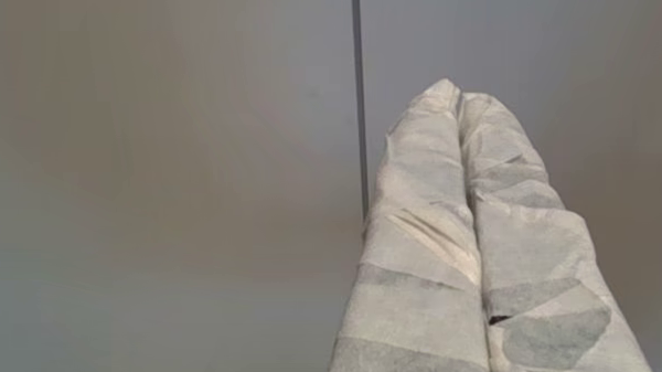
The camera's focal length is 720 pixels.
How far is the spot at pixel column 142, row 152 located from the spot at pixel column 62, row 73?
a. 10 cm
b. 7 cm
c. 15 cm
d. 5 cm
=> b
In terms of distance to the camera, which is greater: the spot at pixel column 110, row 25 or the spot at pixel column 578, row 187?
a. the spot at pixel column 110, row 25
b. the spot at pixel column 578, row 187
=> b
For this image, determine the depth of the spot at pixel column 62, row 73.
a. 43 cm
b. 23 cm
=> a
